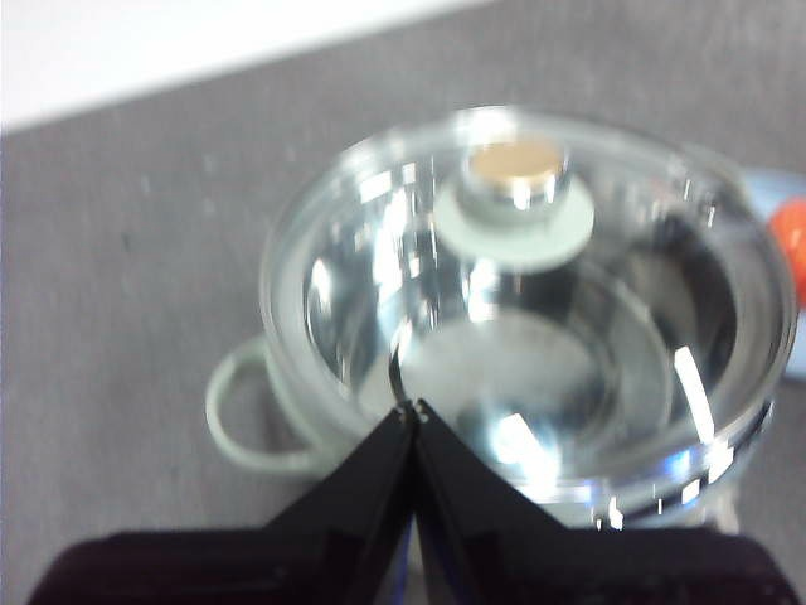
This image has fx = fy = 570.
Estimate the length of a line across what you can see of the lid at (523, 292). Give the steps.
Real size ≈ 23.2 cm
Opposite edges: (295, 203), (767, 389)
Size in the image = √((767 − 295)² + (389 − 203)²) = 507 px
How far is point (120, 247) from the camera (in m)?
0.49
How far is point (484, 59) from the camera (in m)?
0.64
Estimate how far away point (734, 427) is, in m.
0.21
